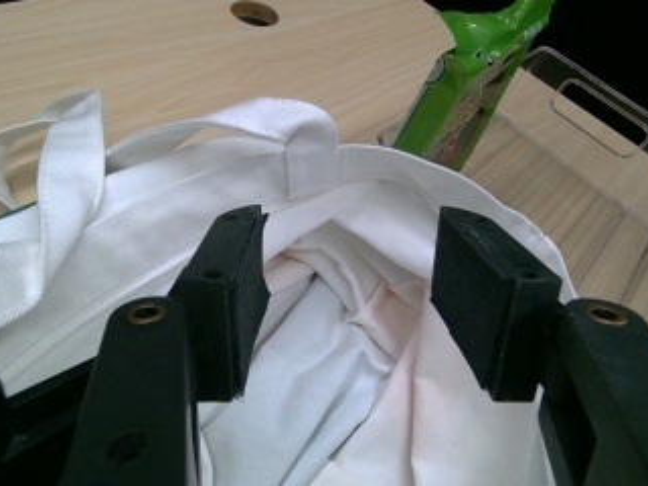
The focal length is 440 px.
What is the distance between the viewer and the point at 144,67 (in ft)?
1.160

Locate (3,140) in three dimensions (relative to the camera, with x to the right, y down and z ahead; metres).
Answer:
(-0.183, -0.058, 0.247)

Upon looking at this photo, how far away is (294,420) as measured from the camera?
7.82 inches

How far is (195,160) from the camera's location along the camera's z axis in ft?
0.640

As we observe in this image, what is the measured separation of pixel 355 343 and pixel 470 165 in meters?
0.226

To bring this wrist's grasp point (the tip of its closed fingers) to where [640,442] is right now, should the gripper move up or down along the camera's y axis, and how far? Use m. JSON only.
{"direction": "down", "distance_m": 0.021}

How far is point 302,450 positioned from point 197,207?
11.7cm

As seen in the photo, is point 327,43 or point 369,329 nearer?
point 369,329

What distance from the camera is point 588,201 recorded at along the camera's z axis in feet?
1.332

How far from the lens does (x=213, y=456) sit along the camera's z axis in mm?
184

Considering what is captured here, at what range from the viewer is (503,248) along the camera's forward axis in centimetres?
9.0

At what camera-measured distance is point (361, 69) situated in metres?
0.436

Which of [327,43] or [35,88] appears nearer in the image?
[35,88]

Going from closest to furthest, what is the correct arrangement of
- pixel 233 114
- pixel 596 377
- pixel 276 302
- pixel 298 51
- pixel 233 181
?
pixel 596 377
pixel 233 114
pixel 233 181
pixel 276 302
pixel 298 51

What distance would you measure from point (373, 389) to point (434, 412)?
0.103 ft

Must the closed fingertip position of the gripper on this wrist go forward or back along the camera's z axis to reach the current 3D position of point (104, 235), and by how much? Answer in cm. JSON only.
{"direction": "forward", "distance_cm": 5.4}

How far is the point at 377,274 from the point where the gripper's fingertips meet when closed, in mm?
144

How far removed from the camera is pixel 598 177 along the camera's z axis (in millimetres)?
435

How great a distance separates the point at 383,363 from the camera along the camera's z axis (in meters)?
0.236

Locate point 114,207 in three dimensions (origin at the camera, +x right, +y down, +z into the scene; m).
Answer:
(-0.083, -0.014, 0.173)

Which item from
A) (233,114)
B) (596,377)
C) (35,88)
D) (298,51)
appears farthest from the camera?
(298,51)

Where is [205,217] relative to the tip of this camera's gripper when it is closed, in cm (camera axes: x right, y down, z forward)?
(-6.1, -1.3, 7.9)

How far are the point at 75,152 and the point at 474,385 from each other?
20.7cm

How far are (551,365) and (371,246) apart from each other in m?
0.149

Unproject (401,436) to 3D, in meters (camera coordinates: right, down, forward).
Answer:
(0.038, 0.095, 0.215)

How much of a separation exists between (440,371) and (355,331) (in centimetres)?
5.2
